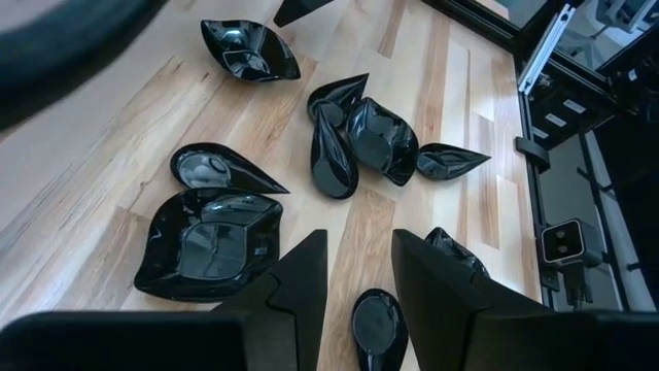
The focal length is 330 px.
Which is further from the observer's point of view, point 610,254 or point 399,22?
point 610,254

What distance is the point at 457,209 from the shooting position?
368mm

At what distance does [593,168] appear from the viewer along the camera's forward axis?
2230mm

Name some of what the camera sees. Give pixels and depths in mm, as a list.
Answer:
- square plate (211,242): 229 mm

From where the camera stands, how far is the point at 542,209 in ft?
1.387

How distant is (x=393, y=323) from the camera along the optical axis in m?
0.269

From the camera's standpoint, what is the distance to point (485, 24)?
603mm

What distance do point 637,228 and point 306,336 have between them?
99.15 inches

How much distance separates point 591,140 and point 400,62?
261.4 centimetres

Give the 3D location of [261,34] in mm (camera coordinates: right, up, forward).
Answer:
(-75, 164, 354)

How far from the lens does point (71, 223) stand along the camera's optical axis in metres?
0.227

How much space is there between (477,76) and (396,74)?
166mm

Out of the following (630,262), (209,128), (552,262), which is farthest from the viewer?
(630,262)

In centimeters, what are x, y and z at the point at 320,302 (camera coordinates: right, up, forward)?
(-0.3, -3.0, 8.7)

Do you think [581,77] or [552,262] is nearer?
[552,262]

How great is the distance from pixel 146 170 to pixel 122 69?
111mm

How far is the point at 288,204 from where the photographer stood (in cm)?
29.5

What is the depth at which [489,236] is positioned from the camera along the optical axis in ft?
1.198
